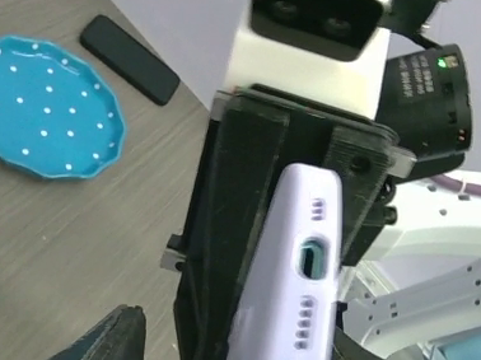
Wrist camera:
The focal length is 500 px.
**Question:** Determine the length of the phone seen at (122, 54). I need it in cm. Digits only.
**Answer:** 14.8

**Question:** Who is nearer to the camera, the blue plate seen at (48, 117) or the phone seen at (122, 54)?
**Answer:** blue plate

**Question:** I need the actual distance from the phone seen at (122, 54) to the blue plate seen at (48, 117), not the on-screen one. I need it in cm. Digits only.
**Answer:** 18.2

